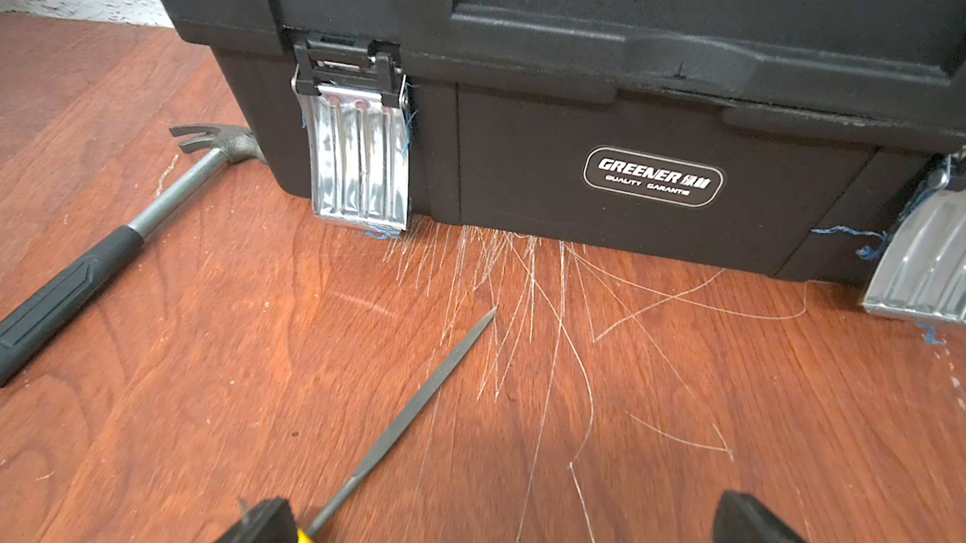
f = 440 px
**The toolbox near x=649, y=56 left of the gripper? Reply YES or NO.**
NO

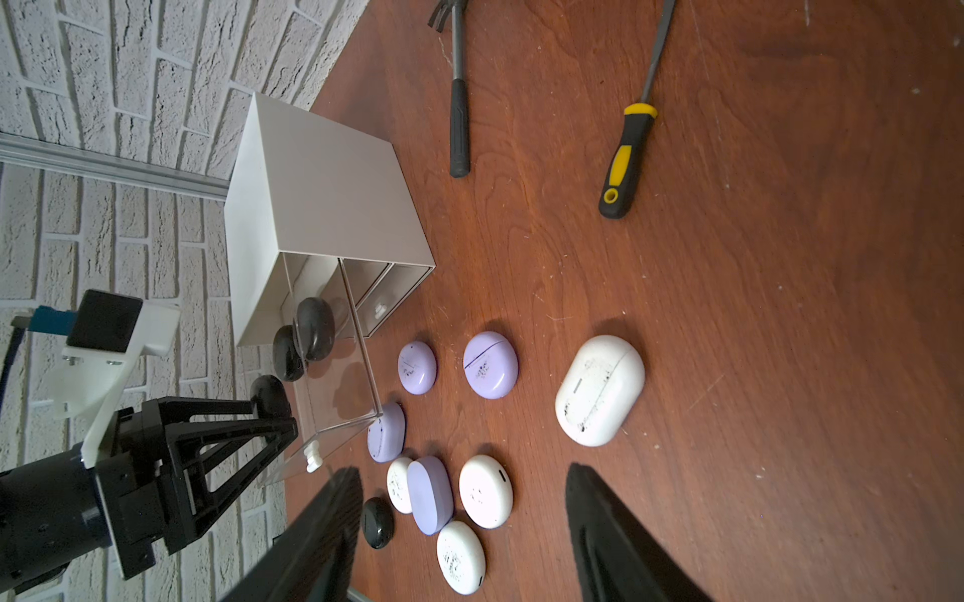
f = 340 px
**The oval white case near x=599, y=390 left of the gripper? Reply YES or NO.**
NO

